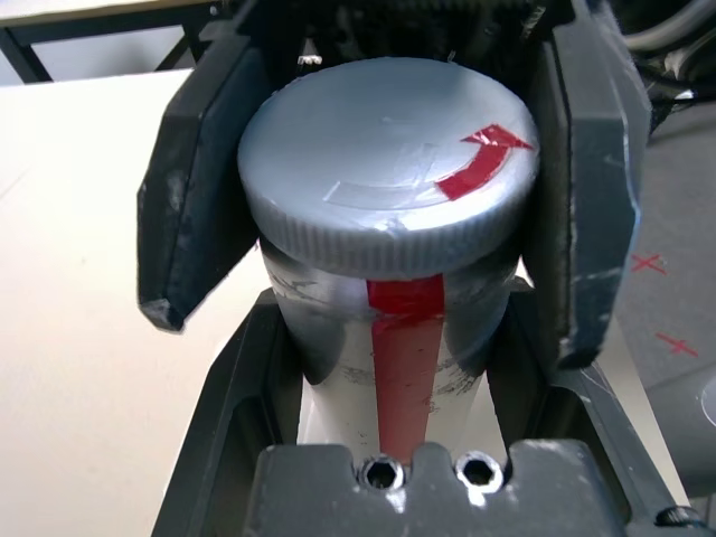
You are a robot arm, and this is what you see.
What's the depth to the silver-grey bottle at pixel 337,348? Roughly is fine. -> 86mm
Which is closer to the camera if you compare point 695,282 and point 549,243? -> Point 549,243
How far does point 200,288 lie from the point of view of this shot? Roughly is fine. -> 77mm
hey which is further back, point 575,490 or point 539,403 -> Point 539,403
